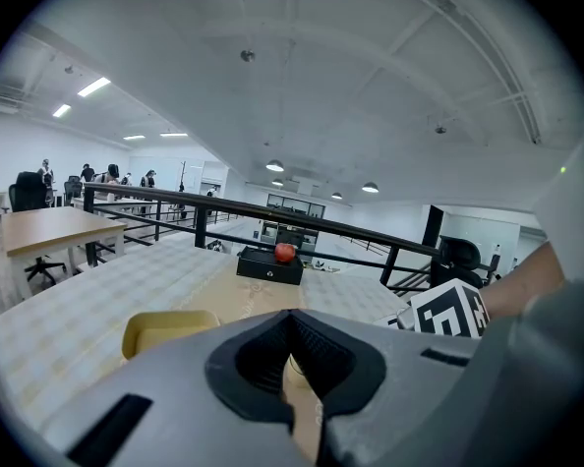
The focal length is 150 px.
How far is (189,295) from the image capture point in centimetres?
33.2

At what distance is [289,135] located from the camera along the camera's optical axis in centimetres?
401.8

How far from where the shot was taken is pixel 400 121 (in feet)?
8.125

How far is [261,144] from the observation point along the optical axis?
4.592 meters

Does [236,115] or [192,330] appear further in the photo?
[236,115]

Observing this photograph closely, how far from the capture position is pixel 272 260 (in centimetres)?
57.1

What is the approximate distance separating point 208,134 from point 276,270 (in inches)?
147.05

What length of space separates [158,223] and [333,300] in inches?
47.59

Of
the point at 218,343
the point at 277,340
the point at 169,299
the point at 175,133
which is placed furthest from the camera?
the point at 175,133

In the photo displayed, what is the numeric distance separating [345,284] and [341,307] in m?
0.217

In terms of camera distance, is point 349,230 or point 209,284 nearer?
point 209,284

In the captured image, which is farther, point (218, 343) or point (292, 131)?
point (292, 131)

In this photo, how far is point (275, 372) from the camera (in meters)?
0.077

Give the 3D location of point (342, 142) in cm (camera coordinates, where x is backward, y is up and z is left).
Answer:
(-386.5, 267.7, -148.8)

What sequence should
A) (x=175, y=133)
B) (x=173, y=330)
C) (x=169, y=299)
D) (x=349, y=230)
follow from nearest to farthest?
1. (x=173, y=330)
2. (x=169, y=299)
3. (x=349, y=230)
4. (x=175, y=133)

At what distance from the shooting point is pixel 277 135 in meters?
4.067

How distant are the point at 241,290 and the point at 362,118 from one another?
13.730ft

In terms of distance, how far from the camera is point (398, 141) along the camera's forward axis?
3069 mm

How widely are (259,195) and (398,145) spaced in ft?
18.826

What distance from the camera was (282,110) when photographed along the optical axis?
3085mm

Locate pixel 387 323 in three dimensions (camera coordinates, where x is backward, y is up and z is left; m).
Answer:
(-0.171, -0.128, -0.137)

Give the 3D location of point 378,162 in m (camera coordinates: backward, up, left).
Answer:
(-4.237, 2.314, -2.806)

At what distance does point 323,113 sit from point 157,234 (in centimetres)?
437.9
